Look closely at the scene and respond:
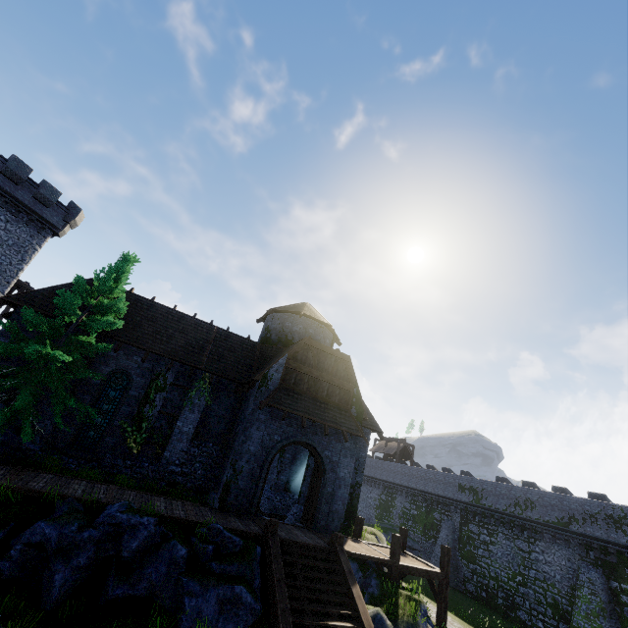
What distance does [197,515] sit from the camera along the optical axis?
1189cm

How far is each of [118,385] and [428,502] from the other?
3768 centimetres

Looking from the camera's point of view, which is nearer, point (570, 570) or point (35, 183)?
point (570, 570)

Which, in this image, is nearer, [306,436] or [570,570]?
[306,436]

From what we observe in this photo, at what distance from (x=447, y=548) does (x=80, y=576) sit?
1483cm

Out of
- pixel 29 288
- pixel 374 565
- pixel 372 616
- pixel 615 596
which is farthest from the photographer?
pixel 29 288

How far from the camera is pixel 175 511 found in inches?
454

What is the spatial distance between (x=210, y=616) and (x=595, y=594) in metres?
29.0

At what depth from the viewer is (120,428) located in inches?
609

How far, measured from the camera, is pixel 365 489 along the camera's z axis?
161 feet

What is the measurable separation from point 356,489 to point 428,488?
24.2 metres

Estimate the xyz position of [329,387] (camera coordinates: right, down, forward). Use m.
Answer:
(0.86, 4.13, 17.75)

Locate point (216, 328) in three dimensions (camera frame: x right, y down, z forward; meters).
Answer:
(-6.31, 0.92, 20.28)

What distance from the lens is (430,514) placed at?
37.4m

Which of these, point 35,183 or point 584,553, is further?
point 35,183

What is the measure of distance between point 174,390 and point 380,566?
1317cm

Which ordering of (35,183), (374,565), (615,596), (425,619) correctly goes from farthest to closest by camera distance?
(35,183) > (615,596) > (374,565) > (425,619)

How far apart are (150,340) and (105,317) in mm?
3855

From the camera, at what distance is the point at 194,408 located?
55.7ft

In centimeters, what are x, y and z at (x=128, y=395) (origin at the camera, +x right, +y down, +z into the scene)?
(-948, 418, 1600)

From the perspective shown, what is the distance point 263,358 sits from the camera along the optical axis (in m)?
20.1

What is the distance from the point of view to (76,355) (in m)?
13.4

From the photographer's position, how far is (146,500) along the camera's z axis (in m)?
11.9
